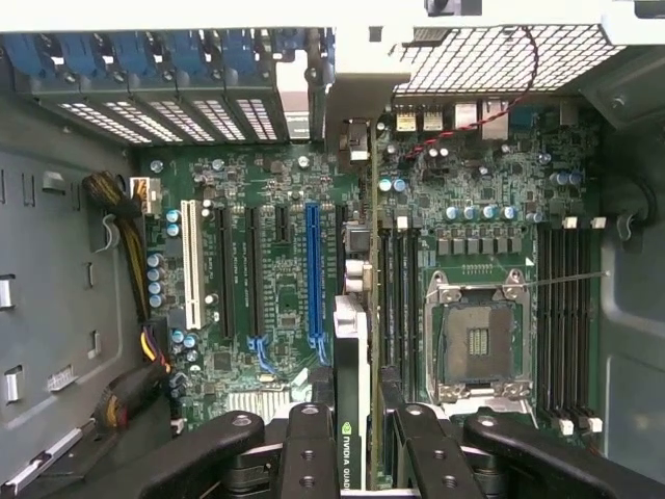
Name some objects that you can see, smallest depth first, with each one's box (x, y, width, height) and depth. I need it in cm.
1. red wire: [406, 26, 133, 133]; 25.9 cm
2. white pci slot: [181, 201, 24, 129]; 26.9 cm
3. blue capacitor: [165, 210, 15, 14]; 27.5 cm
4. blue capacitor: [148, 282, 15, 12]; 27.7 cm
5. blue pcie slot: [305, 203, 19, 145]; 27.7 cm
6. black pcie slot: [335, 205, 13, 89]; 27.7 cm
7. green computer motherboard: [141, 107, 459, 321]; 27.8 cm
8. blue capacitor: [393, 179, 13, 14]; 27.8 cm
9. black pcie slot: [245, 207, 19, 130]; 27.8 cm
10. blue capacitor: [171, 330, 14, 14]; 27.8 cm
11. black pcie slot: [216, 208, 19, 131]; 27.9 cm
12. blue capacitor: [183, 334, 14, 14]; 27.9 cm
13. black pcie slot: [378, 230, 16, 136]; 27.9 cm
14. blue capacitor: [482, 205, 15, 14]; 28.1 cm
15. black pcie slot: [392, 231, 14, 151]; 28.2 cm
16. black pcie slot: [406, 229, 14, 171]; 28.7 cm

